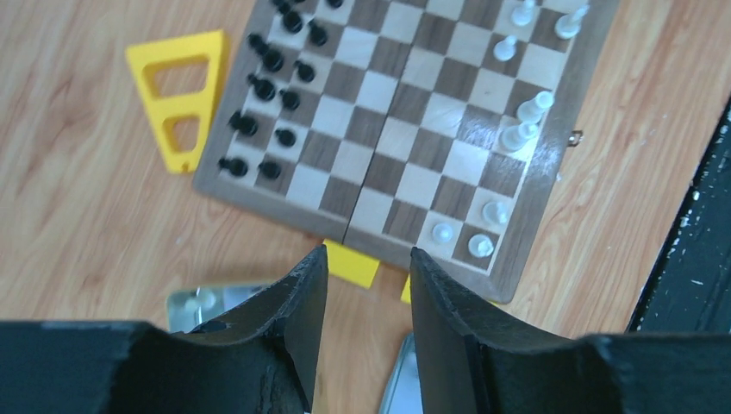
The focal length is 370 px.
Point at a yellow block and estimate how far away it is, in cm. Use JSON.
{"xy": [352, 263], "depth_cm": 30.9}
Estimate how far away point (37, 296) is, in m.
0.366
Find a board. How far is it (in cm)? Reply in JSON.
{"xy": [405, 129], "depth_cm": 30.6}
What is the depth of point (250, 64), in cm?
32.1
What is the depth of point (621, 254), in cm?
31.1
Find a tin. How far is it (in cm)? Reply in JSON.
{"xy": [176, 303], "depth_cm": 30.1}
